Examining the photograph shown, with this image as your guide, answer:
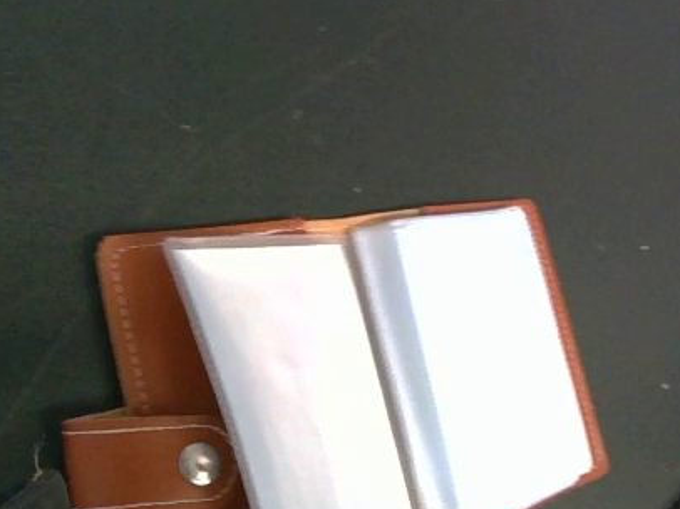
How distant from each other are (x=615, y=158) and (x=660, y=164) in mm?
35

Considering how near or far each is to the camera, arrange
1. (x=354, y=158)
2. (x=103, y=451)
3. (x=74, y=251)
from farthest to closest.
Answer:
(x=354, y=158)
(x=74, y=251)
(x=103, y=451)

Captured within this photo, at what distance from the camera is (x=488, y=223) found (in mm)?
222

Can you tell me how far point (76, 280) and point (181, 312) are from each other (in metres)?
0.025

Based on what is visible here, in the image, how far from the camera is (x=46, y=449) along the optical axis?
0.476 feet

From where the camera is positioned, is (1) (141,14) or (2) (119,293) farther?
(1) (141,14)

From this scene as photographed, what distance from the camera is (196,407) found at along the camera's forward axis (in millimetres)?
158

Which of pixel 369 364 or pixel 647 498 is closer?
pixel 369 364

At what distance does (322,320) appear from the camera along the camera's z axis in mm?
179

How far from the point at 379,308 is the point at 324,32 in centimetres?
9.4

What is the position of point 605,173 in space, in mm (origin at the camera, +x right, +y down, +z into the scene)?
(115, -35, 281)

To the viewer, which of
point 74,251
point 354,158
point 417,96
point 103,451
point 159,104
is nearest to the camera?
point 103,451

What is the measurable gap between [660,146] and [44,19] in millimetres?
267

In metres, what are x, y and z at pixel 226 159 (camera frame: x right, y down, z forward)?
(-0.032, -0.026, 0.188)

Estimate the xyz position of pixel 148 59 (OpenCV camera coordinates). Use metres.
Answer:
(-0.052, -0.053, 0.184)

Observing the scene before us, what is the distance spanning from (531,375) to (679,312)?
114 mm

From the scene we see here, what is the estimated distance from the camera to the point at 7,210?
15.5cm

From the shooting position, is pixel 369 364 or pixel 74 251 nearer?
pixel 74 251

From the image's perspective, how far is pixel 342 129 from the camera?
0.697ft

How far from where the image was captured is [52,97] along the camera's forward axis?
6.61 inches

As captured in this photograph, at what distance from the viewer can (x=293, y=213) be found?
0.195 meters

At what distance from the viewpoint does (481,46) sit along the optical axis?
0.260 m

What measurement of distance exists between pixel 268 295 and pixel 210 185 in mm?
36
